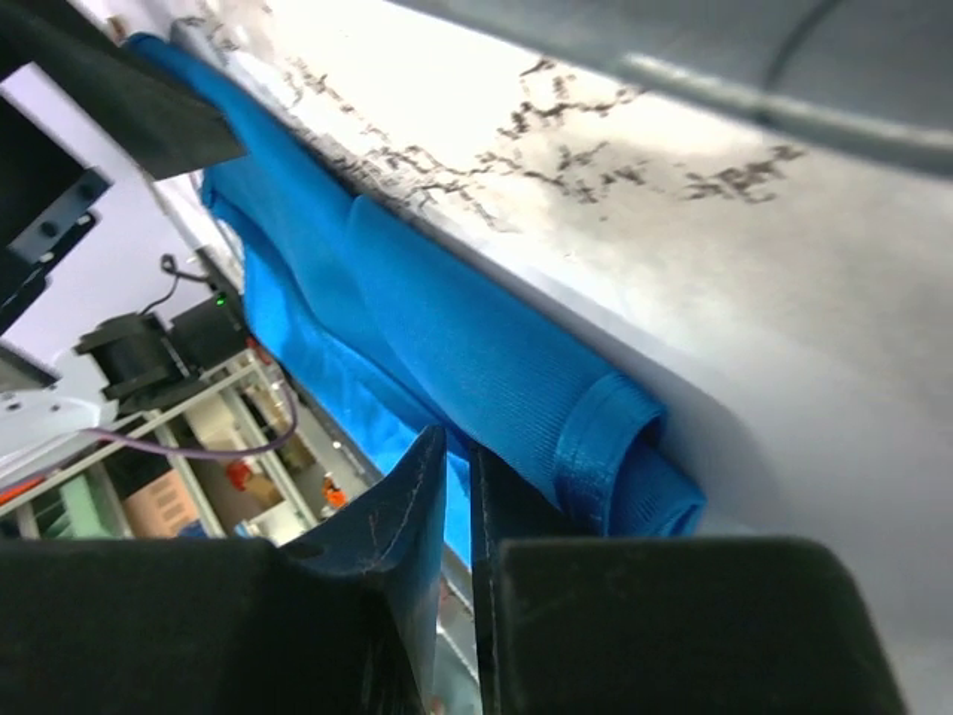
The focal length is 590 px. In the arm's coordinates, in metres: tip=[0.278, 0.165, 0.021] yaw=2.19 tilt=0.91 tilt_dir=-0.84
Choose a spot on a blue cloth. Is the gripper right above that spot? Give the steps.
Blue cloth: at (405, 341)
Spot straight below the gripper: (487, 416)
Offset right in the image ≈ -0.007 m
Offset up in the image ≈ 0.038 m
Image right, in the arm's axes = (cos(yaw), sin(yaw)) = (cos(2.19), sin(2.19)) = (-0.580, 0.814)
Image up, in the arm's axes = (-sin(yaw), cos(yaw)) = (-0.814, -0.580)
Move = offset right * image right + offset up * image up = -0.007 * (-0.580, 0.814) + 0.038 * (-0.814, -0.580) = (-0.027, -0.028) m
Target = tip + move = (0.278, 0.165) + (-0.027, -0.028) = (0.251, 0.137) m
Distance to move = sqrt((-0.027)^2 + (-0.028)^2) = 0.039 m
Lined up (within 0.02 m)? 0.039 >= 0.02, so no
